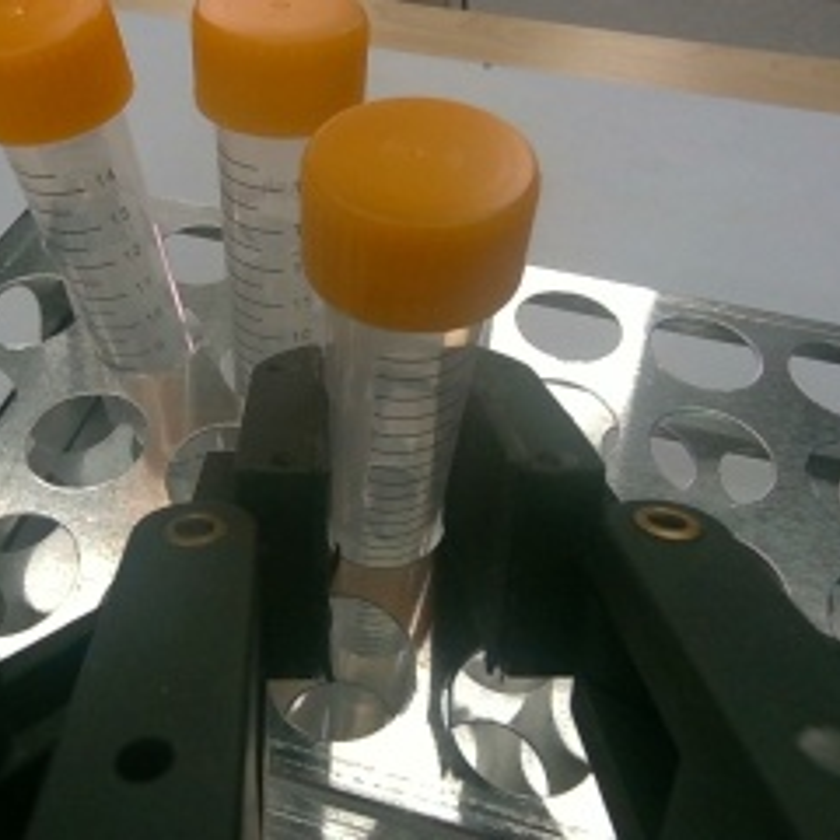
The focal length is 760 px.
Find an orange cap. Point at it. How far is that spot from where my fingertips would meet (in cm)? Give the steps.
Where the fingertips would meet: at (391, 464), depth ≈ 11.2 cm
Orange cap: at (278, 47), depth ≈ 8.3 cm
Ahead = object depth - fingertip depth = 8.3 - 11.2 = -2.9 cm
Right of the fingertips ≈ -1.5 cm
Down from the fingertips ≈ -4.7 cm
Total distance = sqrt(ahead^2 + right^2 + down^2) = sqrt((-2.9)^2 + (-1.5)^2 + (-4.7)^2) = 5.7 cm
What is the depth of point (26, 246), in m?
0.148
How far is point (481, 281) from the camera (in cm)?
6.0
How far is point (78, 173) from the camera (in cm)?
9.6
